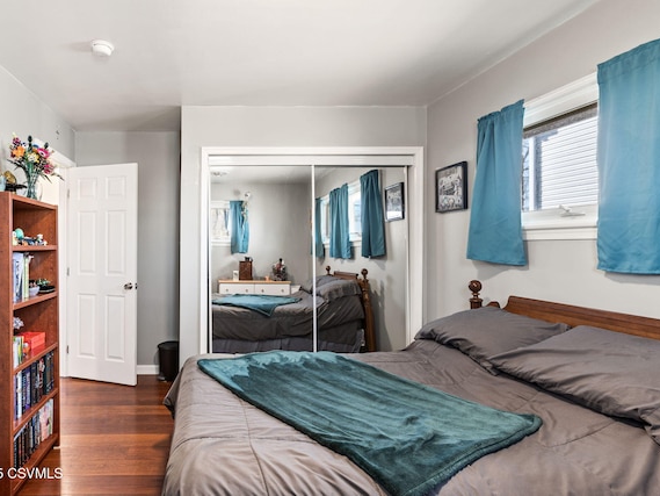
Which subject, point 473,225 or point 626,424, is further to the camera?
point 473,225

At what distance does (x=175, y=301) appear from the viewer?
4.80 m

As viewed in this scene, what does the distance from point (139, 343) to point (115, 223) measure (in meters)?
1.26

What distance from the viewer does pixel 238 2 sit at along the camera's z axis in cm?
232

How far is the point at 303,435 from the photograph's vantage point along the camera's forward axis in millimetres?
1554

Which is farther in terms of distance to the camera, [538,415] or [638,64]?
[638,64]

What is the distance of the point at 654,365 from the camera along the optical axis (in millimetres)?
1615

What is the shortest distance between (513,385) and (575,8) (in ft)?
6.30

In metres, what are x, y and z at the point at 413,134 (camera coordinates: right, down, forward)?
(0.74, -1.00, 4.13)

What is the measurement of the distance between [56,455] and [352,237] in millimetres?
2629

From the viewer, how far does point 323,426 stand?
1.57 m

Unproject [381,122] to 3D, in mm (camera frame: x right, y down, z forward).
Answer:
(447, -1096, 4104)

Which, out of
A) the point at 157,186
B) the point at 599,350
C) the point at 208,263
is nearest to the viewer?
the point at 599,350

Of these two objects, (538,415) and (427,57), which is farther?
(427,57)

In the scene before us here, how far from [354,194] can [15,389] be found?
9.14 feet

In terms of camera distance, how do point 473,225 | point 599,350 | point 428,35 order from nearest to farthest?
1. point 599,350
2. point 428,35
3. point 473,225

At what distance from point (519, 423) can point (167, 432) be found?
7.94 ft

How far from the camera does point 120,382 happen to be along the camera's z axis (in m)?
4.34

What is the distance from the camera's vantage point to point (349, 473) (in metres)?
1.30

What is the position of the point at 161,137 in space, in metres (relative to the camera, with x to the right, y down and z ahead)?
(-1.73, -1.13, 4.83)

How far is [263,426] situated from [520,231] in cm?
198

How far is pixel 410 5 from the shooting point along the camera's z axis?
7.81 ft

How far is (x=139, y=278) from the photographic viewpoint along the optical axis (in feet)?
15.7
